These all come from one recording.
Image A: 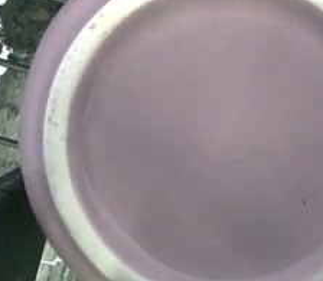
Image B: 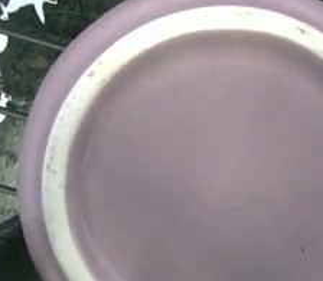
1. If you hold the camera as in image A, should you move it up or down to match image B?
up
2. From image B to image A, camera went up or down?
down
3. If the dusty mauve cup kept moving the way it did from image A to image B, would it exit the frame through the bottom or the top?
the bottom
